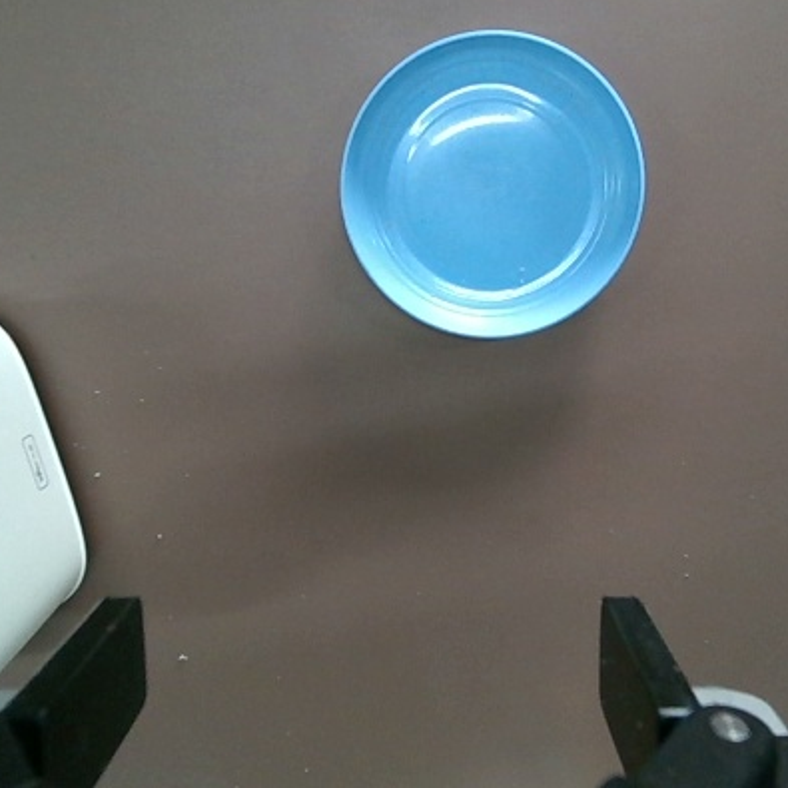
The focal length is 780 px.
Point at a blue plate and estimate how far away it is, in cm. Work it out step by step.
Location: (493, 154)
Edges: (492, 32), (492, 336)
Apparent size = 336 − 32 = 304 px
Physical size ≈ 19.7 cm
Depth = focal length × physical size / apparent size = 780 × 19.7 / 304 = 50.5 cm
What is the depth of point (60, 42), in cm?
51.0
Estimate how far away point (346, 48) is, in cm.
51.2
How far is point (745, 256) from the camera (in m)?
0.539
